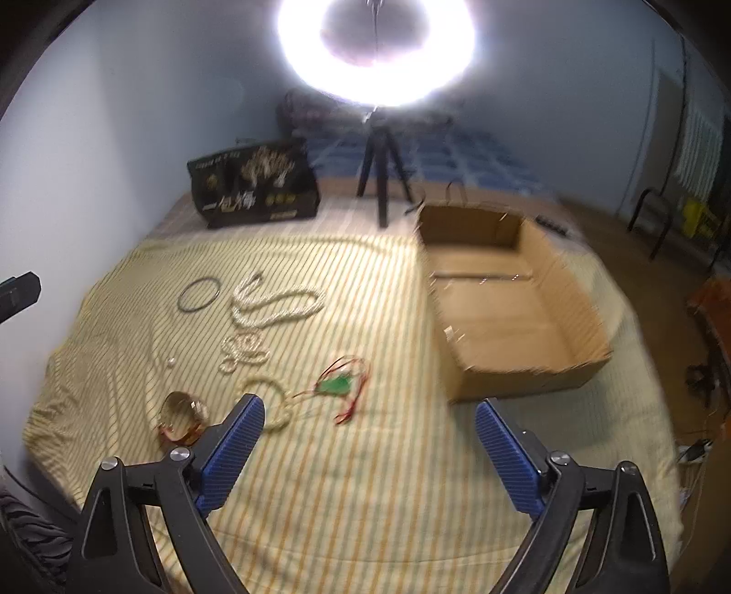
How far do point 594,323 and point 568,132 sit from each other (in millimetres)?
1748

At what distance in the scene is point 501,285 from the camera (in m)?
0.330

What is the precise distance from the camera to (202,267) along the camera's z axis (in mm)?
384

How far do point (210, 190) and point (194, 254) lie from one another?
126mm

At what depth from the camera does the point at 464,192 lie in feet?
1.774

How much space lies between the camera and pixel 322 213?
1.565 feet

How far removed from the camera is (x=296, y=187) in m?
0.425

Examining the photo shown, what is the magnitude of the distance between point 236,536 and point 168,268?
0.416 m

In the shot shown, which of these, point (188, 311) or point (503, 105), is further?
point (503, 105)

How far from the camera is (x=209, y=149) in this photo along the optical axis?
63.4cm

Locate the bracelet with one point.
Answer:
(274, 402)

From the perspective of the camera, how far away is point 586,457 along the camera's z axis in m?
0.181

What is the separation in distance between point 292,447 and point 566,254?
0.487 metres

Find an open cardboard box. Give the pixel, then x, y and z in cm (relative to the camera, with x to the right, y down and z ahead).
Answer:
[516, 379], at (11.6, 4.9, 19.4)

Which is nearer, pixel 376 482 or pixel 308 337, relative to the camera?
pixel 376 482

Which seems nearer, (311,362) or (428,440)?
(428,440)

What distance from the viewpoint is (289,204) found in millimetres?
445

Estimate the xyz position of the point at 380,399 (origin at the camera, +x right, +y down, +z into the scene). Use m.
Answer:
(0.011, 0.073, 0.244)

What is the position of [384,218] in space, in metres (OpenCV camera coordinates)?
(0.028, -0.163, 0.445)
